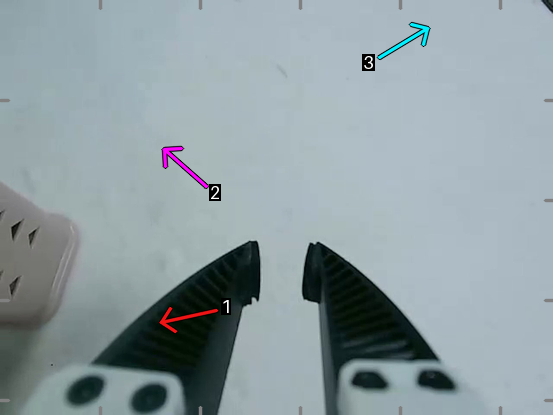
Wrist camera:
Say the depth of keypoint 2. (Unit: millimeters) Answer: 291 millimeters
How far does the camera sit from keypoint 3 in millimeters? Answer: 352 millimeters
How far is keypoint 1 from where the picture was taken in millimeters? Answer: 95 millimeters
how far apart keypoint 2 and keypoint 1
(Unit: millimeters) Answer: 216 millimeters
